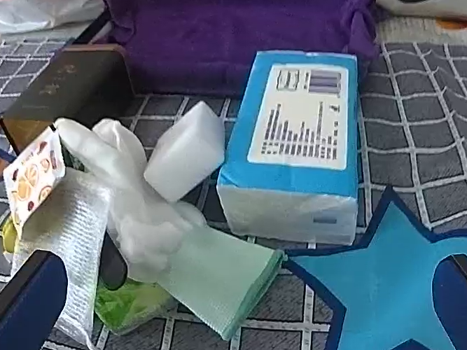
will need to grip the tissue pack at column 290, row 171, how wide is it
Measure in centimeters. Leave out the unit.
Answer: 8.7
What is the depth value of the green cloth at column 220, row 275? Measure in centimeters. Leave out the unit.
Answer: 25.1
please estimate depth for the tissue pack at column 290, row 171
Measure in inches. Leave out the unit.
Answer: 10.6
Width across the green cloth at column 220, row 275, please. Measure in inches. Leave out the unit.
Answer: 2.4
